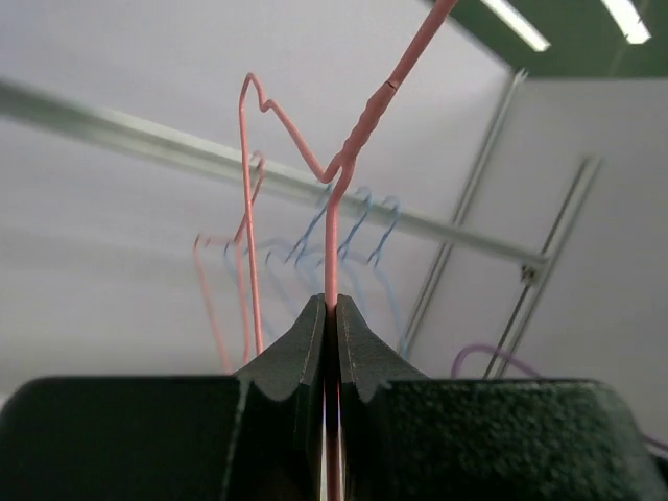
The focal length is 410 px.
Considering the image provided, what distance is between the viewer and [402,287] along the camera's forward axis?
1.15 metres

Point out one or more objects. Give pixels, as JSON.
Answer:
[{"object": "pink hanger", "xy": [334, 208]}]

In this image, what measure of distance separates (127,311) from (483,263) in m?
0.84

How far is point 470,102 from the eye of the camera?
3.346 ft

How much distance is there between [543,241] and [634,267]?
17.6 cm

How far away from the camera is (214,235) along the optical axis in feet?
2.61

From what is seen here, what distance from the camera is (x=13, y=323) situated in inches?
26.34

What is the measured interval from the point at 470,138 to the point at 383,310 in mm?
513

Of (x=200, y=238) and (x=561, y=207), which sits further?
(x=561, y=207)

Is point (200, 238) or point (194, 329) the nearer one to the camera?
point (200, 238)

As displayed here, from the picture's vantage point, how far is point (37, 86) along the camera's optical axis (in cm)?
57.3

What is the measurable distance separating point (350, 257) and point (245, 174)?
56.8 cm

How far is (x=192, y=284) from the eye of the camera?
2.660ft

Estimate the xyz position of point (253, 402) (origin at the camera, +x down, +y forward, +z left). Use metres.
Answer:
(0.014, 0.039, 0.008)

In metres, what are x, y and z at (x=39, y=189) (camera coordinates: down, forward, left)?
(-0.103, 0.618, 0.454)

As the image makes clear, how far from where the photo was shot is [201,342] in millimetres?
867

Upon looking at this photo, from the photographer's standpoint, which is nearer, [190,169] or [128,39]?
[190,169]

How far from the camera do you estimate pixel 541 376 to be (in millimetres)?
896
